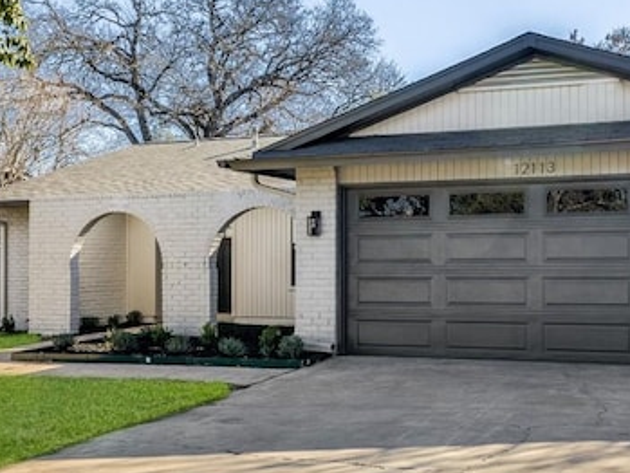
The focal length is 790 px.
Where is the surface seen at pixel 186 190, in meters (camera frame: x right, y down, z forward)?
(-2.24, -0.81, 14.24)

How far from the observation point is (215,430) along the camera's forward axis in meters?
6.55

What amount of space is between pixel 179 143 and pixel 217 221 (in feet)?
15.8

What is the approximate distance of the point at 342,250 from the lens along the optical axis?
11.0 metres

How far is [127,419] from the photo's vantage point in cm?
705

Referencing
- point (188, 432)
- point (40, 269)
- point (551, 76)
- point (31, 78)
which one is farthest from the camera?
point (31, 78)

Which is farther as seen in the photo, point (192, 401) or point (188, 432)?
point (192, 401)

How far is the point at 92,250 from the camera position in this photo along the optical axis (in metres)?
16.5

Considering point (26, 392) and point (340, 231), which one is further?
point (340, 231)

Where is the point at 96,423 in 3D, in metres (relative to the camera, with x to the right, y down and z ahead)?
(-1.85, 1.60, 6.91)

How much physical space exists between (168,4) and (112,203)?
1746cm

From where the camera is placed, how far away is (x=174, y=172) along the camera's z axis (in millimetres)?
15293

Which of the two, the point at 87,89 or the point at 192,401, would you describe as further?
the point at 87,89

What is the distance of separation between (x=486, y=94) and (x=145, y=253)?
9.62 meters

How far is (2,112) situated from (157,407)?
17.3 m

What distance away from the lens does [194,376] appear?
9.46 metres

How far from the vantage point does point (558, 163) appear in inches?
385

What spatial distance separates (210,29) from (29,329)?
56.2ft

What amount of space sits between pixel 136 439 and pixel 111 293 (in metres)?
11.0

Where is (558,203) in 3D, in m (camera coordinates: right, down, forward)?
(3.11, -0.43, 9.85)

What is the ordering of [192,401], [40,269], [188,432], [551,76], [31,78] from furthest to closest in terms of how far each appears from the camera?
1. [31,78]
2. [40,269]
3. [551,76]
4. [192,401]
5. [188,432]

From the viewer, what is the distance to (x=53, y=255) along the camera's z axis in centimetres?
1517

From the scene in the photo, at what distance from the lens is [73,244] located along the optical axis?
15.0 m
